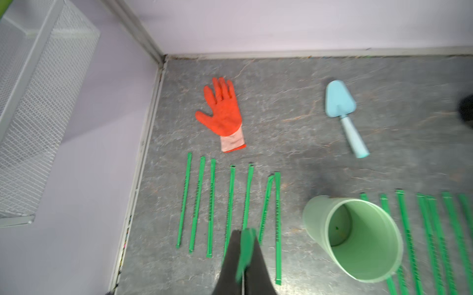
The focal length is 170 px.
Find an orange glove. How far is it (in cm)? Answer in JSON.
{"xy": [224, 123], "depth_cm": 48.7}
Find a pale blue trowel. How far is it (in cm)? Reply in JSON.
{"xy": [340, 105], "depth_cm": 44.7}
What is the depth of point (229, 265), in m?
0.067
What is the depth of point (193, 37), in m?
0.519
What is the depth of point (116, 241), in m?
0.469
